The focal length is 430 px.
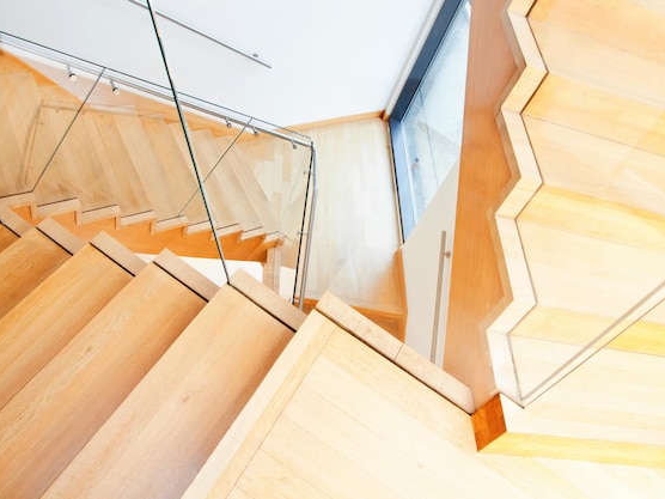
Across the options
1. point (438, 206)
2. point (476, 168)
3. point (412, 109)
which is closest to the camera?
point (476, 168)

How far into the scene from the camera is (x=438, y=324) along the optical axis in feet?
8.04

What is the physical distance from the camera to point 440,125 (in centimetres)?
387

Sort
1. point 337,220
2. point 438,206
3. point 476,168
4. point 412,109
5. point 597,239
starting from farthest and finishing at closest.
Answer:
point 412,109
point 337,220
point 438,206
point 476,168
point 597,239

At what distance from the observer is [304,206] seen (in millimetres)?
2824

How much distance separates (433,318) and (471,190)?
1060 mm

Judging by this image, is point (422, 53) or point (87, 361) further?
point (422, 53)

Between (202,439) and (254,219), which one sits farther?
(254,219)

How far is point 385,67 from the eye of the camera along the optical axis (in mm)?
4527

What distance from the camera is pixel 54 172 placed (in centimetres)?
251

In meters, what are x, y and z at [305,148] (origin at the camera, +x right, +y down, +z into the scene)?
(-0.17, -0.65, 2.79)

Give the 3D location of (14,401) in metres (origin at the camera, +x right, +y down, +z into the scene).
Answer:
(-0.92, 0.44, 1.25)

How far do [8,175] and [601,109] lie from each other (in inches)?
108

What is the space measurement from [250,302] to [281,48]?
10.2 ft

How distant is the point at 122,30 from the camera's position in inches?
124

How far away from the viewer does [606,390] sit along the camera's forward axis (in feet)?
3.63

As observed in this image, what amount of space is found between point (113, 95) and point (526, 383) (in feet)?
9.69

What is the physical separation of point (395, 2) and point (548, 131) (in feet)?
10.2

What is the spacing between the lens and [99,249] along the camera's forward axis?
1.77 meters

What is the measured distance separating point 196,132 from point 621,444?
2.63m

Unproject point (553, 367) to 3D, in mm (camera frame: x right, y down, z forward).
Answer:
(552, 296, 1081)

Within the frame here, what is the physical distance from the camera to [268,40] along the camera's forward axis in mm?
3678
